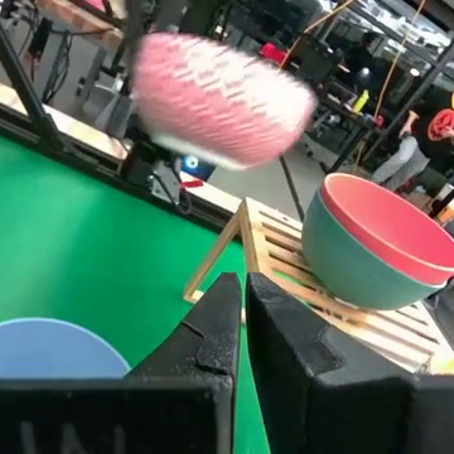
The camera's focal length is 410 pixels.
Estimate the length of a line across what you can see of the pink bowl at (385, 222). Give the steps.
Physical span: about 14.4 cm
Opposite edges: (325, 178), (453, 274)
Apparent span = sqrt((453 - 325)^2 + (274 - 178)^2) = 160 px
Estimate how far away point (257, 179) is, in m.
3.668
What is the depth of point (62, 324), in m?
0.340
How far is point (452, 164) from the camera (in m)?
4.397
